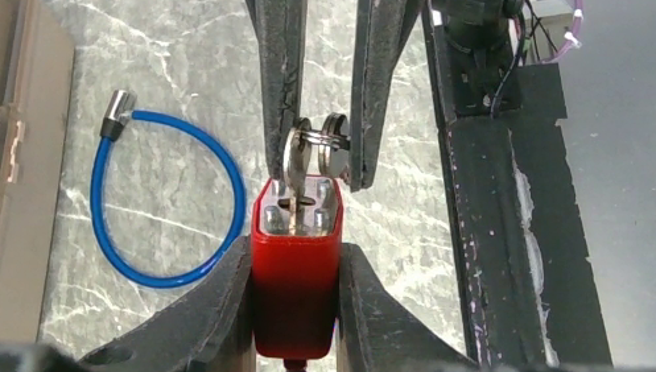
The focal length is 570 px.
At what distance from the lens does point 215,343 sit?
0.275ft

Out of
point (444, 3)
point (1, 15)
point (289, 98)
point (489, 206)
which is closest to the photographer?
point (289, 98)

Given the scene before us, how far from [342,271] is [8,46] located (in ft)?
2.105

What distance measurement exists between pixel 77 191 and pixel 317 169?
628mm

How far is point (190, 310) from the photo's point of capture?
0.094 metres

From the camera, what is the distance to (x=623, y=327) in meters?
0.519

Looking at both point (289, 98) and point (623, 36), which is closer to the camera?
point (289, 98)

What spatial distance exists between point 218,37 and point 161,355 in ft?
2.221

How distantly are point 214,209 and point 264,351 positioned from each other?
528 millimetres

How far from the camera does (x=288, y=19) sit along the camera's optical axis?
10.8cm

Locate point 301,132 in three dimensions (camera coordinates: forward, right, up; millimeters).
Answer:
(116, -5, 11)

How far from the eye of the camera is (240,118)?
2.190 feet

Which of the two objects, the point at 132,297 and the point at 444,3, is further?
the point at 132,297

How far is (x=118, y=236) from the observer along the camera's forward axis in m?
0.649

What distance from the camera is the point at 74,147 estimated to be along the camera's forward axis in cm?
69.8

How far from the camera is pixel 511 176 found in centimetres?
58.3

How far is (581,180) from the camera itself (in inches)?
22.39

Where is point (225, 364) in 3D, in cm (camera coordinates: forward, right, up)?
(8.9, -1.6, -2.8)

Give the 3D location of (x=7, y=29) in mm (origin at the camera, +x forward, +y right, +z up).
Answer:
(628, -356, 174)

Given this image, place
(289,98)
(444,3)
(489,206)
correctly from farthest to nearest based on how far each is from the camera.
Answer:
(489,206), (444,3), (289,98)

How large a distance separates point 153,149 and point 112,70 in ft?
0.435

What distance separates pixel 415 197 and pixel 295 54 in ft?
1.638
